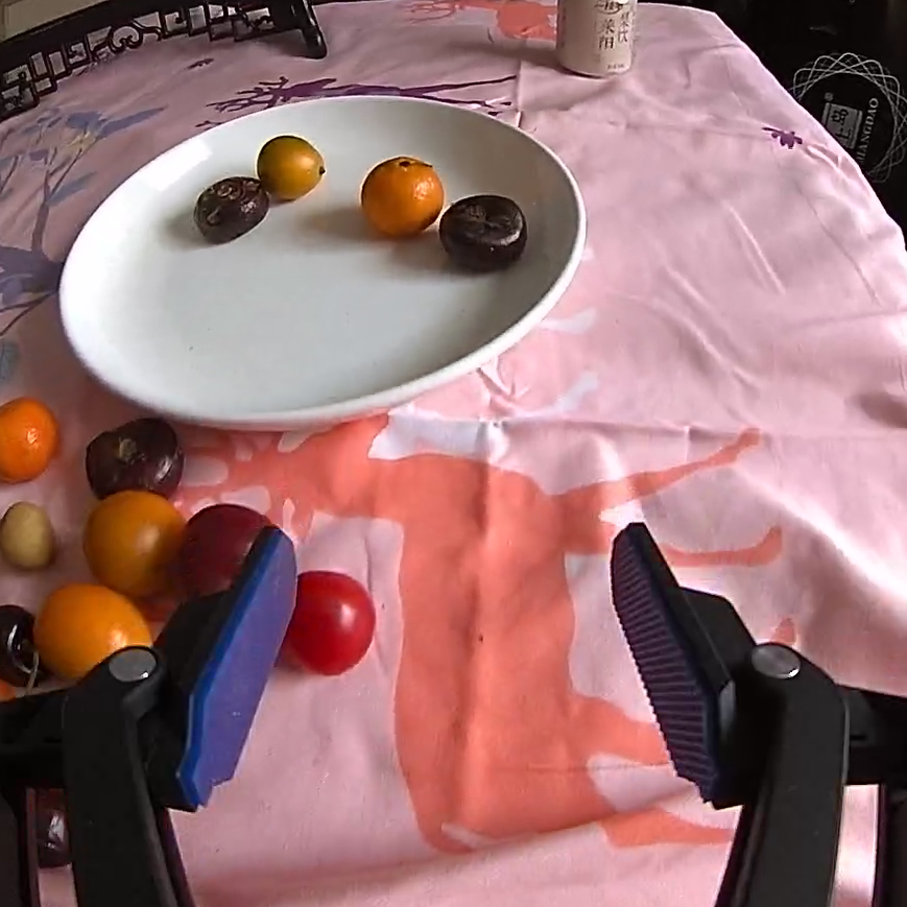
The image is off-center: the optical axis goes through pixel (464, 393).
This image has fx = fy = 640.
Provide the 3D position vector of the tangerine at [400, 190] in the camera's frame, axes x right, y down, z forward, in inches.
(-1.1, -3.5, 11.7)

